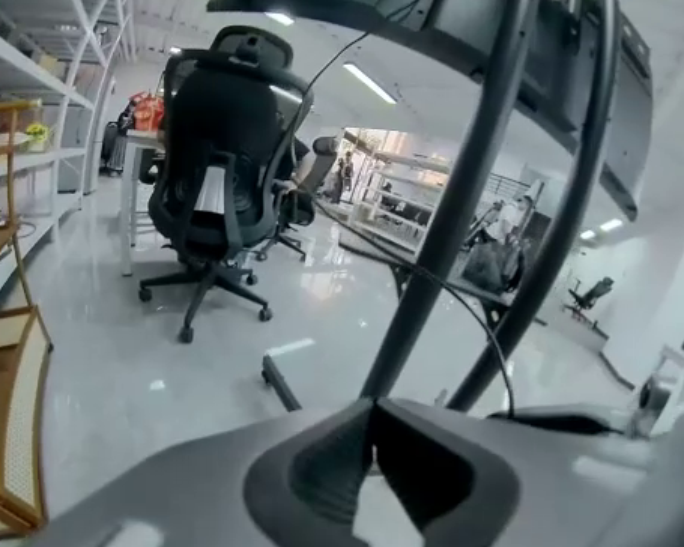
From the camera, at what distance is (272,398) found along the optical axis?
2.235 feet

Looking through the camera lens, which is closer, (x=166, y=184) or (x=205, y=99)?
(x=205, y=99)

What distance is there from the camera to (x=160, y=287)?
1022mm

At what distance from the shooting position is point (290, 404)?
59.0cm

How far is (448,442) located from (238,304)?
1.212 metres

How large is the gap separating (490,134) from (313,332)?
104.1 centimetres

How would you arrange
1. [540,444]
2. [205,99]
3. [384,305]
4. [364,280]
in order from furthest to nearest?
[364,280] > [384,305] > [205,99] > [540,444]

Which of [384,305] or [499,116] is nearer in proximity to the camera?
[499,116]

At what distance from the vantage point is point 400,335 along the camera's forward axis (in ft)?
1.015

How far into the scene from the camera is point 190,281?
3.283ft

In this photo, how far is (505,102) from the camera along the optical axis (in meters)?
0.199

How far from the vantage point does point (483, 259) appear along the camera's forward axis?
44.6cm

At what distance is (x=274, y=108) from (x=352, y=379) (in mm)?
1042

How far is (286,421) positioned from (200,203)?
2.704 ft

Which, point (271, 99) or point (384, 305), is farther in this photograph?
point (384, 305)

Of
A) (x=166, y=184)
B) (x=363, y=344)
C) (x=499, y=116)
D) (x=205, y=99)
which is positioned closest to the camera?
(x=499, y=116)

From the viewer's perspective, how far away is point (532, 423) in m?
0.119

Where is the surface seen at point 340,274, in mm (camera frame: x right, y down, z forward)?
(-14, 6, 1946)

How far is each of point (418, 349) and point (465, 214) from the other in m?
1.082

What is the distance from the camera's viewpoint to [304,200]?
180.0 centimetres

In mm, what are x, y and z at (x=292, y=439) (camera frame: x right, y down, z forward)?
(-17, 54, 63)

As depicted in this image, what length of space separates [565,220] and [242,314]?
1189 mm

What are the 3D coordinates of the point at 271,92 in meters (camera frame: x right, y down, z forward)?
(-0.244, -0.600, 0.638)
